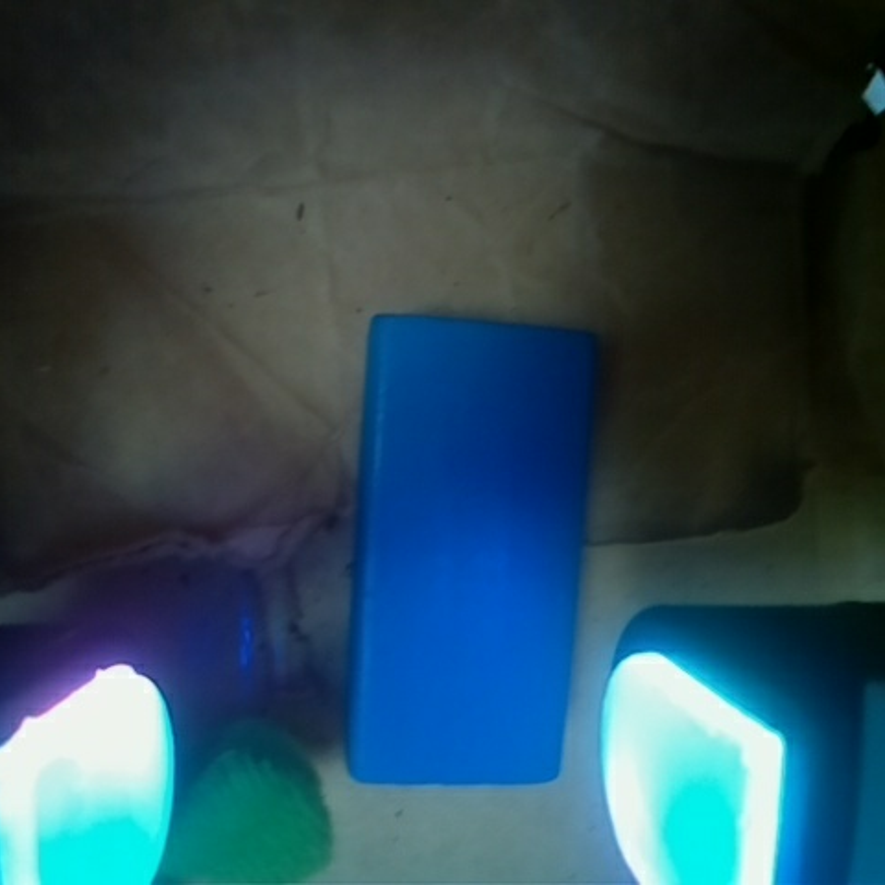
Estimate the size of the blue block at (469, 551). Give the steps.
Physical size ≈ 6.0 cm
Edges: (454, 782), (484, 324)
Size in the image = √((484 − 454)² + (782 − 324)²) = 459 px
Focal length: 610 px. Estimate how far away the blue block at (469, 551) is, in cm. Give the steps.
Distance from the camera = focal length × physical size ÷ size in the image = 610 × 6.0 ÷ 459 = 8.0 cm
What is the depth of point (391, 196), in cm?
9.5
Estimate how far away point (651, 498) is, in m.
0.091
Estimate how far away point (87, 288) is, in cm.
9.3
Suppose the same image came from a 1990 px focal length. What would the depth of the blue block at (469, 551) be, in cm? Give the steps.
Distance from the camera = focal length × physical size ÷ size in the image = 1990 × 6.0 ÷ 459 = 26.0 cm
